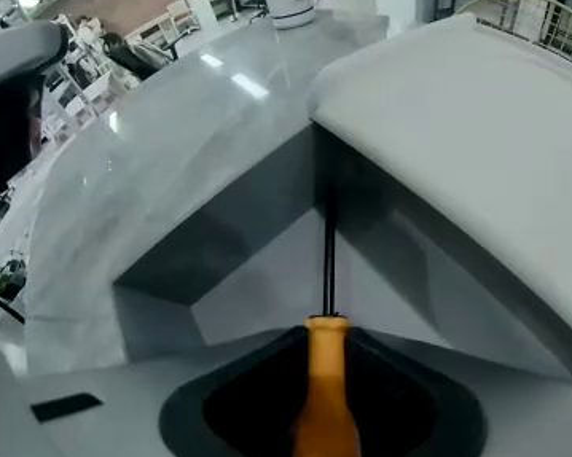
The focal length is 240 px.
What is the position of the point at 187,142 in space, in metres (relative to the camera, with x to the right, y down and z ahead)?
(-0.105, -0.088, 0.241)

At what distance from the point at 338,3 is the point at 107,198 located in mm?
3474

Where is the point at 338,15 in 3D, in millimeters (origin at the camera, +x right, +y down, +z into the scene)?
(81, -390, 342)

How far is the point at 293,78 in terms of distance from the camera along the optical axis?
24.6cm

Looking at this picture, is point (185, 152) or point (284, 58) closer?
point (185, 152)

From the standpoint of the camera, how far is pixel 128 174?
0.252 m

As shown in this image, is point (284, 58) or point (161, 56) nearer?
point (284, 58)

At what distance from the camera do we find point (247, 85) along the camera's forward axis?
0.269m

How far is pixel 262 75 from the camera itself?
274 millimetres

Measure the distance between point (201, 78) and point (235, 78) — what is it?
7.8 cm

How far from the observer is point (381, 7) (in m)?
1.783

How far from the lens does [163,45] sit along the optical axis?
4769 millimetres

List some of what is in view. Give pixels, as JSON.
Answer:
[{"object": "screwdriver", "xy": [327, 427]}]

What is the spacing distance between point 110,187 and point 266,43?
315 millimetres

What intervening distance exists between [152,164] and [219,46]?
1.049 feet

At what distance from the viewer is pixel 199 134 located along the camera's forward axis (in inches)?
9.47

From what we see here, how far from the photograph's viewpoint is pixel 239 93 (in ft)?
0.865
